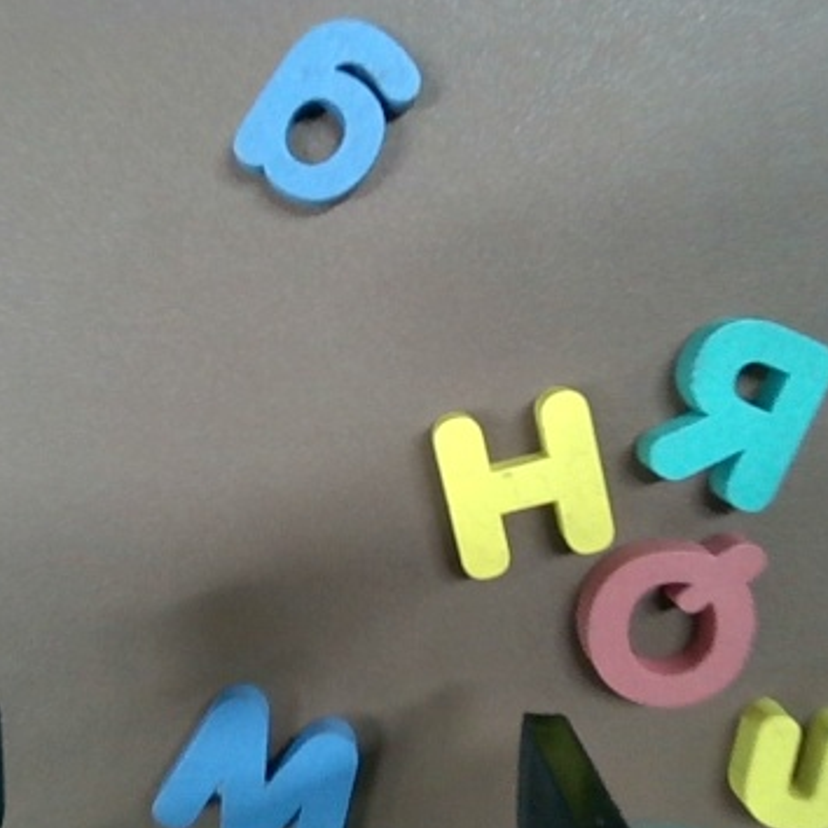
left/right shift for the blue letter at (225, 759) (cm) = left: 0.8
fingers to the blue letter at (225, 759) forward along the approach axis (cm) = 1.5
